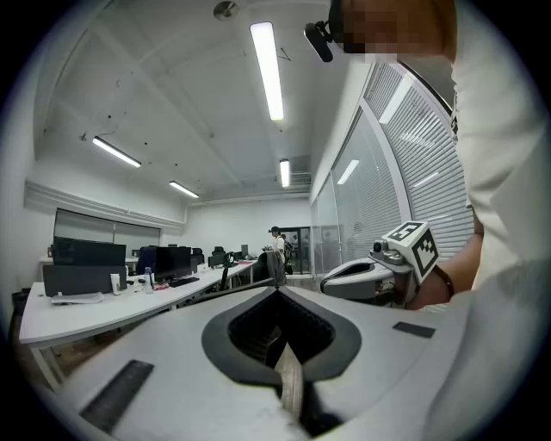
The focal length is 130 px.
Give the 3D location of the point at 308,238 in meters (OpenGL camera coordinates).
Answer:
(1.233, -0.638, -4.870)

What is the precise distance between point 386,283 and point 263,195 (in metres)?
4.747

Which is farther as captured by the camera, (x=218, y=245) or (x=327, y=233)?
(x=218, y=245)

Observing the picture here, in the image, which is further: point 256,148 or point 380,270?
point 256,148

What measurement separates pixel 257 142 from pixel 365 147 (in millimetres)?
2812

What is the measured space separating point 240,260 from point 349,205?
3512 millimetres

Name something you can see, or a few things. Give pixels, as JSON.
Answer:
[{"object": "desk", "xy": [77, 309]}]

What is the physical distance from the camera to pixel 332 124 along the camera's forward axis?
5.396 feet

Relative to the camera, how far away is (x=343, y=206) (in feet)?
5.897

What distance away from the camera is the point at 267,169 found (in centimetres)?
431.7

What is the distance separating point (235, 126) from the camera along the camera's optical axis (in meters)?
2.475

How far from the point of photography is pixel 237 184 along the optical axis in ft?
16.378

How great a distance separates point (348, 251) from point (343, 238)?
22.3 cm

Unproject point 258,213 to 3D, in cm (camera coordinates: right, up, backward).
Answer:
(-69.1, 32.7, -499.3)

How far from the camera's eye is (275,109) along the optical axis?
1.444m

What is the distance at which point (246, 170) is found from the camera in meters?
4.286

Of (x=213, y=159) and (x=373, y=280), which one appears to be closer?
(x=373, y=280)

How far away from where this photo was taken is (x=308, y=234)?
4.886 meters
